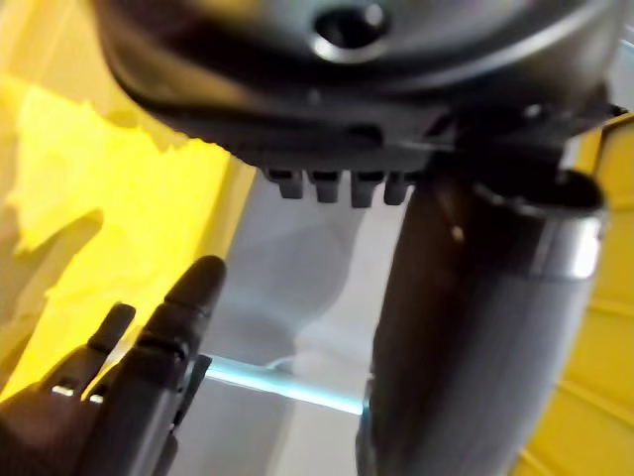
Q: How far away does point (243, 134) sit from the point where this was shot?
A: about 5.6 cm
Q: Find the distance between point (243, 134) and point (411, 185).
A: about 4.9 cm
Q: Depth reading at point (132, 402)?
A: about 8.3 cm
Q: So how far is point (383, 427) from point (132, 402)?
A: about 6.9 cm
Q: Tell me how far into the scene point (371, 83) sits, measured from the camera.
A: about 4.6 cm
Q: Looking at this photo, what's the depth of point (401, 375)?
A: about 6.5 cm
